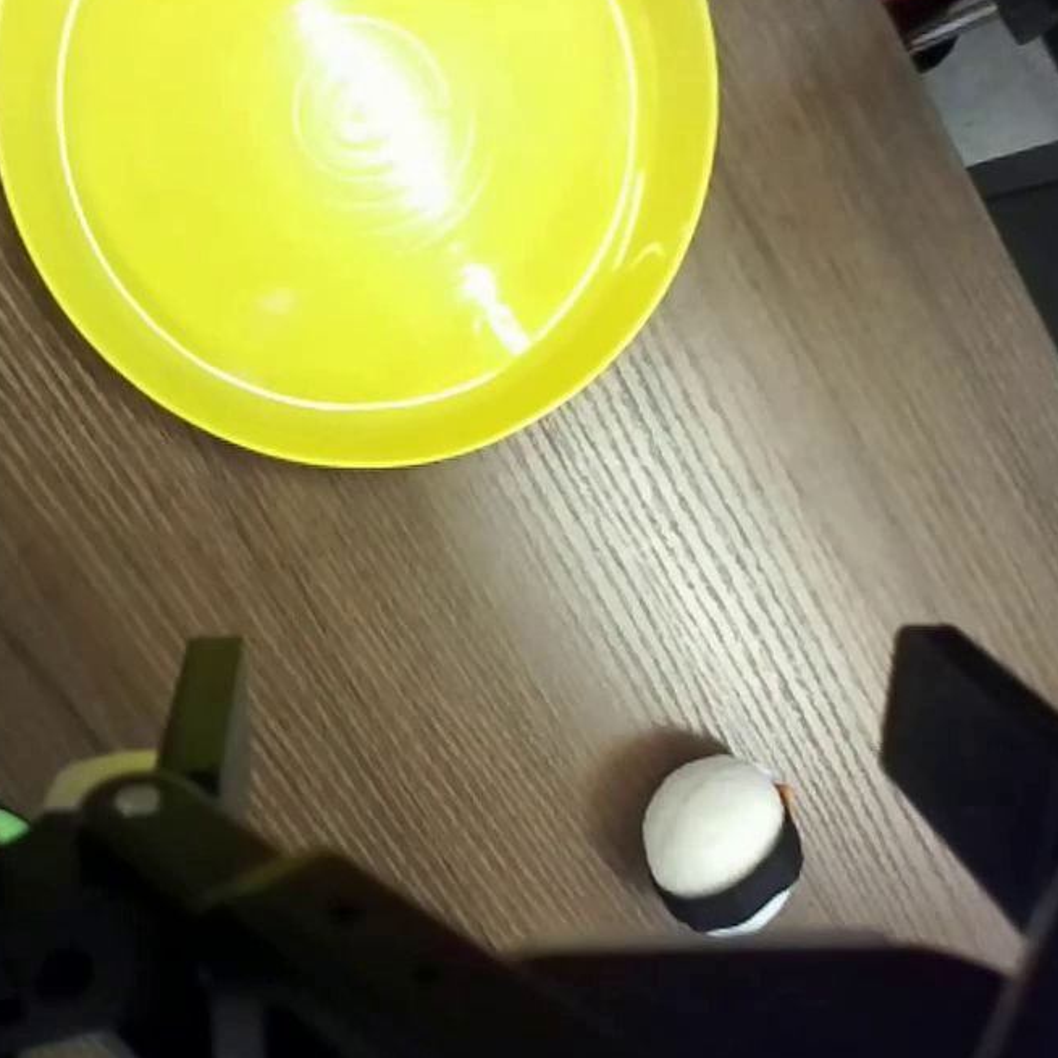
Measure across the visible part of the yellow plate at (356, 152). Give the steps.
Real size ≈ 18.1 cm
Edges: (12, 209), (700, 209)
Apparent size = 700 - 12 = 688 px
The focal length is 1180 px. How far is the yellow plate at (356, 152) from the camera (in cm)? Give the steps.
Distance from the camera = focal length * real size / apparent size = 1180 * 18.1 / 688 = 31.0 cm
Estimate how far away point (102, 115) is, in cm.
30.9
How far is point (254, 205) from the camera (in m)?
0.319
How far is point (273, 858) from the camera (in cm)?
10.1
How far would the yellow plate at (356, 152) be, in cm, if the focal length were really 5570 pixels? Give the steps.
Distance from the camera = focal length * real size / apparent size = 5570 * 18.1 / 688 = 146.5 cm
